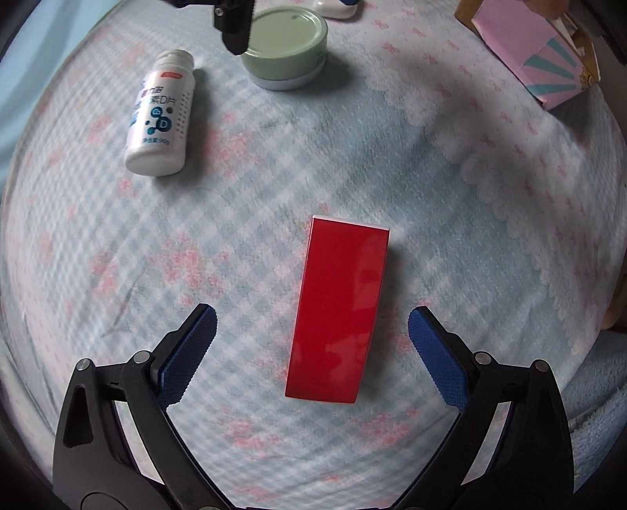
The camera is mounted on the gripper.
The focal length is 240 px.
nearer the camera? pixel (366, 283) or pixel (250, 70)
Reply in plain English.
Pixel (366, 283) is closest.
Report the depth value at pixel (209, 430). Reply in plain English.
Its depth is about 6.0 inches.
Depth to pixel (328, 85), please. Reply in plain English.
Pixel (328, 85) sits about 6.4 inches away.
